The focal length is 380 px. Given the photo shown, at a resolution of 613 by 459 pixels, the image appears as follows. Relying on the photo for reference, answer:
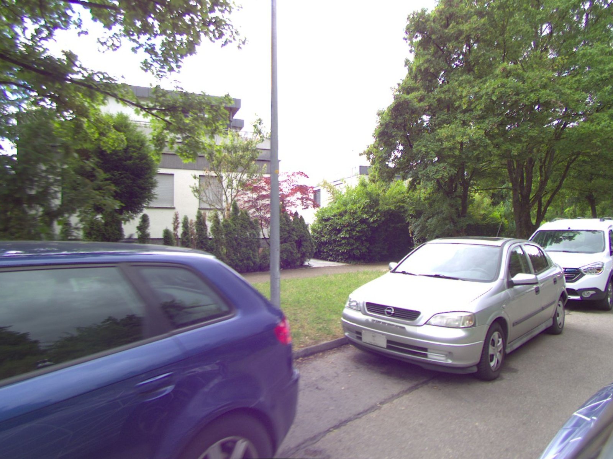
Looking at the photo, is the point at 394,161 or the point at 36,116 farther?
the point at 394,161

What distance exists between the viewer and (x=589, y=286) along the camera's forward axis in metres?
7.50

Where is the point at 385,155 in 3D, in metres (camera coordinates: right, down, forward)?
(2.69, -2.44, 13.13)

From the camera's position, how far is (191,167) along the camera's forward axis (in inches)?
671

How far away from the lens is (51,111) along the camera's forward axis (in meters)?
3.52

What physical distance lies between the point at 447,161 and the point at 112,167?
957 cm

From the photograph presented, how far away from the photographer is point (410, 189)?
16.2 meters

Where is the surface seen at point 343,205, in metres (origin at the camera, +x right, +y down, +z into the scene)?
(1.60, -1.02, 16.56)

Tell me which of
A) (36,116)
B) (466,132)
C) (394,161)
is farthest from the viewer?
(394,161)

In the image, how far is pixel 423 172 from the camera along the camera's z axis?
39.7 feet

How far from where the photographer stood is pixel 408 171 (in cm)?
1593

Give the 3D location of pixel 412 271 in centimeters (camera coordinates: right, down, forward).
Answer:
(138, 53, 510)

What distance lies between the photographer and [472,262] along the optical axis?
669 cm

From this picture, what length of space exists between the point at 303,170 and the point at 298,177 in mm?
351

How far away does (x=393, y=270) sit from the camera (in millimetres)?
5426

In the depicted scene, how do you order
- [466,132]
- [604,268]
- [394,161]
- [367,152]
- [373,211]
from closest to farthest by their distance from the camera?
[604,268] < [466,132] < [367,152] < [394,161] < [373,211]

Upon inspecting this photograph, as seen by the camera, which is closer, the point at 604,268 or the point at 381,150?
the point at 604,268

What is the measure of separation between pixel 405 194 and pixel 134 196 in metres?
13.0

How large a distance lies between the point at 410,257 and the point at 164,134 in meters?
5.18

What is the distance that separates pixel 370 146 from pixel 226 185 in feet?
18.0

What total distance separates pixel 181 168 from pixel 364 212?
8.38 metres

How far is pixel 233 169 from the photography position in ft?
58.5

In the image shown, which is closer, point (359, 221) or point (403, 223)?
point (359, 221)
